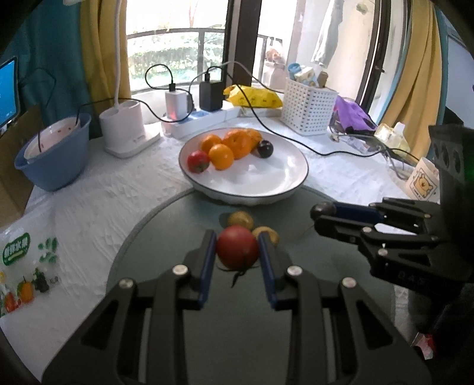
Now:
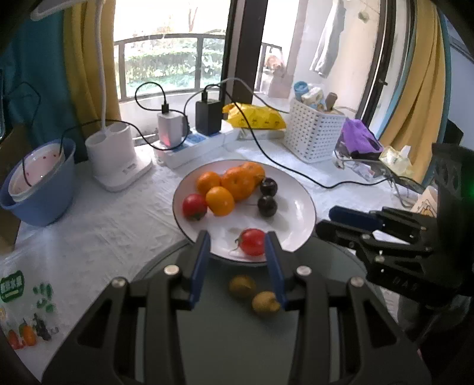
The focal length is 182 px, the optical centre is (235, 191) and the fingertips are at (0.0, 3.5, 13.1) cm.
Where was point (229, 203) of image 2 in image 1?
[229, 156]
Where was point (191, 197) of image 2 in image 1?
[195, 152]
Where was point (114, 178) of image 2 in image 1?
[125, 146]
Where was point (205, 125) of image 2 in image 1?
[208, 102]
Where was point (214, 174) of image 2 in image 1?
[216, 136]
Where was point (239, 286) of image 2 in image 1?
[237, 219]
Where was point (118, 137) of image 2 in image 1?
[130, 111]
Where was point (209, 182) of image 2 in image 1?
[211, 142]
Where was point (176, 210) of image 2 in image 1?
[182, 163]
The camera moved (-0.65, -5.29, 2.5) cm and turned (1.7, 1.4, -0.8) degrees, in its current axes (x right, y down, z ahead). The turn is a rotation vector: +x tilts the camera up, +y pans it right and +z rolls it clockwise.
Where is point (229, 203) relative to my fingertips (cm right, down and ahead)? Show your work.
In image 1: (229, 156)
Lens distortion: small
Without the rotation = (229, 156) rotated by (-1.7, -1.4, 0.8) degrees = (225, 161)
Parallax in y = 161 − 203 = -42 px
Pixels from centre = 161 − 191 = -30 px
Depth = (focal length × move down − pixels from centre × move ahead) / parallax = (182 × (-5.29) − (-30) × 2.5) / (-42) = (-962.78 − (-75)) / (-42) = -887.78 / (-42) = 21.1 cm
Right of the camera = (x − centre x) × depth / focal length = (229 − 235) × 21.1 / 182 = -0.7 cm
Down from the camera = (y − centre y) × depth / focal length = (203 − 191) × 21.1 / 182 = 1.4 cm
From the fingertips = (right, down, depth) − fingertips = (-0.7, 1.4, 21.1) − (0.0, 3.5, 13.1) = (-0.7, -2.1, 8.0) cm
Between the fingers? no
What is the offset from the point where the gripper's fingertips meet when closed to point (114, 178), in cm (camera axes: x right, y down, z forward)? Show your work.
In image 1: (125, 146)
Lens distortion: too large to triangulate
Estimated depth ≈ 24.5 cm
Right of the camera ≈ -19.5 cm
Down from the camera ≈ -2.1 cm
From the fingertips = (right, down, depth) − fingertips = (-19.5, -2.1, 24.5) − (0.0, 3.5, 13.1) = (-19.5, -5.6, 11.4) cm
Between the fingers? no
